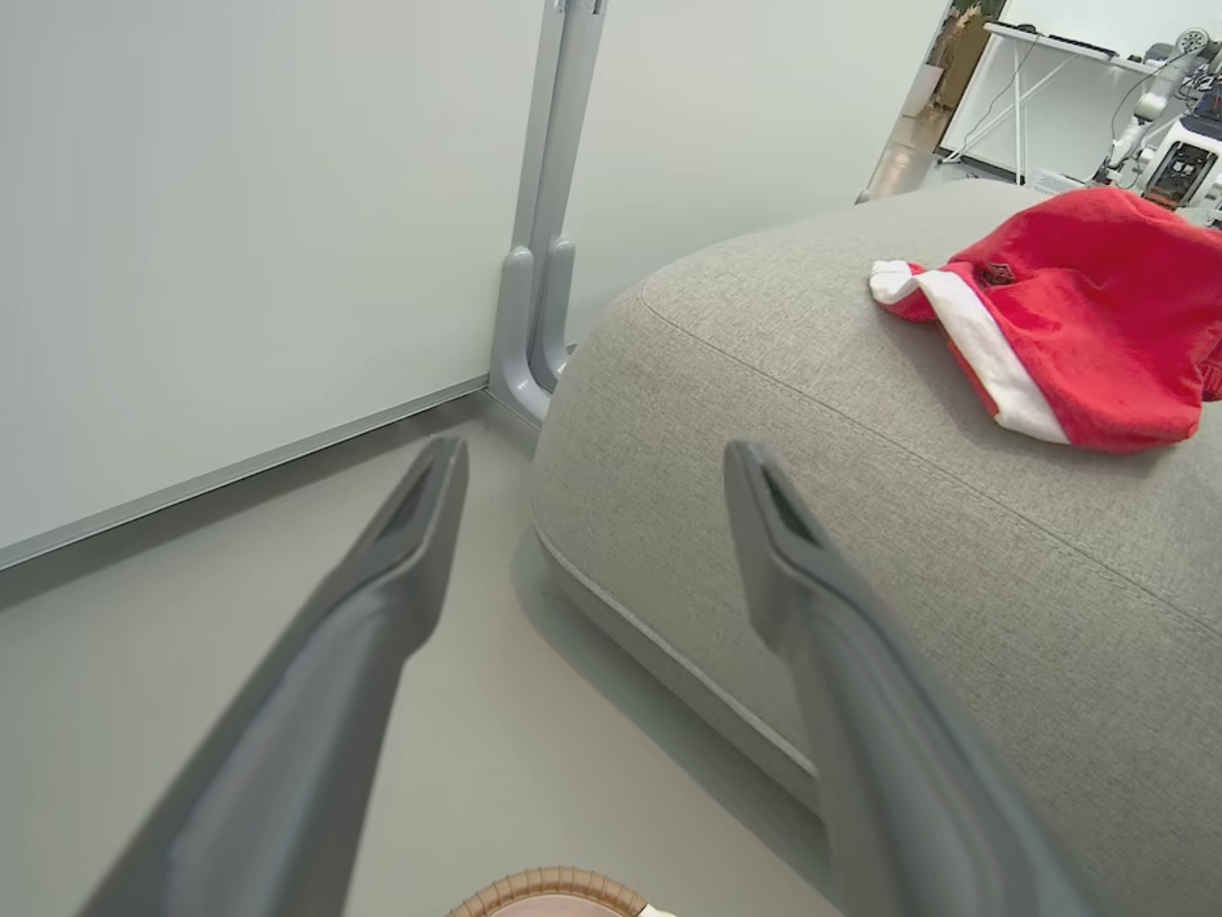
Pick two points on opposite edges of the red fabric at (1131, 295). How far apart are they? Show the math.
True size ~ 13.2 cm
Opposite edges: (1060, 196), (1206, 399)
Apparent size = sqrt((1206 - 1060)**2 + (399 - 196)**2) = 250 px
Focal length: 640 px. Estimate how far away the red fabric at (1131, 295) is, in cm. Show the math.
Depth = focal length * true size / apparent size = 640 * 13.2 / 250 = 33.8 cm
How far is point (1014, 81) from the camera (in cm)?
307.9
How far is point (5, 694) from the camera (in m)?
0.437
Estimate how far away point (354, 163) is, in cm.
49.7
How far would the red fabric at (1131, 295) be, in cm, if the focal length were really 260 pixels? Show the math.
Depth = focal length * true size / apparent size = 260 * 13.2 / 250 = 13.7 cm
